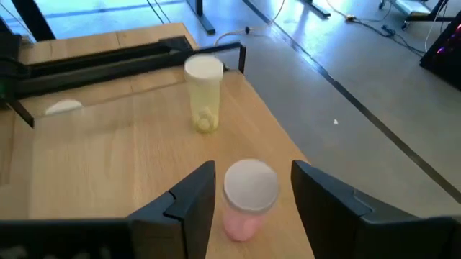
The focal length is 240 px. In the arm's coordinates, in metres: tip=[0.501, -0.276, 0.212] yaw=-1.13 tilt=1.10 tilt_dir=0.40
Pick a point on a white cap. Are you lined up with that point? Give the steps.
White cap: pixel (248, 198)
Going straight down, the gripper lands at: (257, 174)
Error right in the image ≈ -0.003 m
Error up in the image ≈ -0.012 m
Image right, in the arm's axes = (cos(yaw), sin(yaw)) = (cos(-1.13), sin(-1.13)) = (0.427, -0.904)
Image up, in the arm's axes = (-sin(yaw), cos(yaw)) = (0.904, 0.427)
Move = error right · image right + error up · image up = -0.003 · (0.427, -0.904) + (-0.012) · (0.904, 0.427) = (-0.012, -0.002) m
New position = tip + move = (0.501, -0.276) + (-0.012, -0.002) = (0.489, -0.278) m
Length of the move = √((-0.012)² + (-0.002)²) = 0.012 m
Lined up (within 0.02 m)? 0.012 < 0.02, so yes
